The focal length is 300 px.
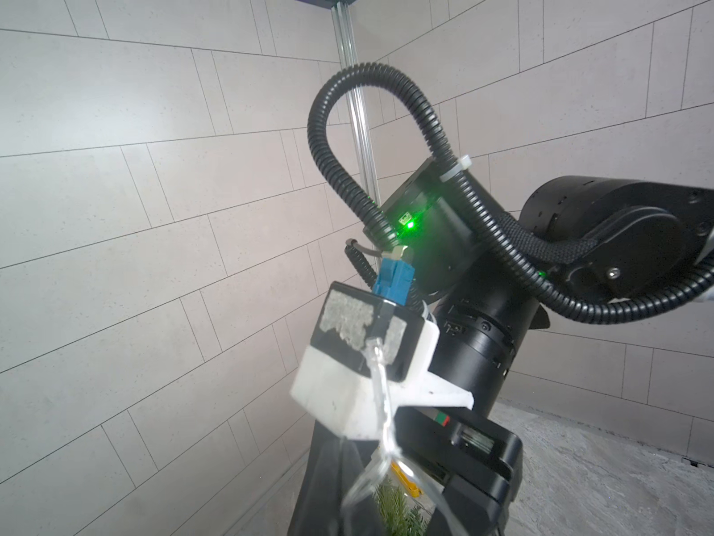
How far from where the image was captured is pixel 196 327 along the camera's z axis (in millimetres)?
543

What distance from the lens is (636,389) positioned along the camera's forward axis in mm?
620

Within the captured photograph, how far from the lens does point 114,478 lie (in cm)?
46.2

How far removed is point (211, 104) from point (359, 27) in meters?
0.43

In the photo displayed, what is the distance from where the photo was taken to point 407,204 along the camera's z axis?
0.20 meters

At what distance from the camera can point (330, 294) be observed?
127mm

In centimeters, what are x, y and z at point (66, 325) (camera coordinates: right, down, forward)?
(-43.2, 8.0, 41.3)

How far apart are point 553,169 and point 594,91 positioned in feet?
0.39

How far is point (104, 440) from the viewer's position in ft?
1.48

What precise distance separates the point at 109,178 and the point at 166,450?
0.45 metres

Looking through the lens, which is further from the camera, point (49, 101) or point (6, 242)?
point (49, 101)

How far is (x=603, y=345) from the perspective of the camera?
2.081 ft

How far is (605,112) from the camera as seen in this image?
53.3 centimetres

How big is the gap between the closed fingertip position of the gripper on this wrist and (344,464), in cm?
1.4

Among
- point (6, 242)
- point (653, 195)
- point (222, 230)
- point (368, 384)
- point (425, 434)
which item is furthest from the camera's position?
point (222, 230)

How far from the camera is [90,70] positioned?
0.42 metres

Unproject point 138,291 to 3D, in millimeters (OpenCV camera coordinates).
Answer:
(-366, 37, 474)

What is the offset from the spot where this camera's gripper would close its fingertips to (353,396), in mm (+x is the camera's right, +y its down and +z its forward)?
(4, -14, 6)

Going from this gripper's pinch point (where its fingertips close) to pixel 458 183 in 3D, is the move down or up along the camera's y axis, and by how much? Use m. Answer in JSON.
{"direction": "up", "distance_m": 0.099}

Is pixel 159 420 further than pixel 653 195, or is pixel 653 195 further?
pixel 159 420

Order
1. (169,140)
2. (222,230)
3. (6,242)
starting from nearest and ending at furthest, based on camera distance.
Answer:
(6,242) < (169,140) < (222,230)

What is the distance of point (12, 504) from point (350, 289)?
24.84 inches

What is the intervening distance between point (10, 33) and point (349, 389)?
23.94 inches

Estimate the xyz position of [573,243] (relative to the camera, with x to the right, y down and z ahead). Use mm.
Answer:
(127, -13, 185)

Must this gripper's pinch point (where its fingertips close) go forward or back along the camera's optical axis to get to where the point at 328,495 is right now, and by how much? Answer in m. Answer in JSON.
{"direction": "back", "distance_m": 0.025}

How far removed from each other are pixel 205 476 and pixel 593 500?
0.71 meters

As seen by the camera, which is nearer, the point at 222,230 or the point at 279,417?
the point at 222,230
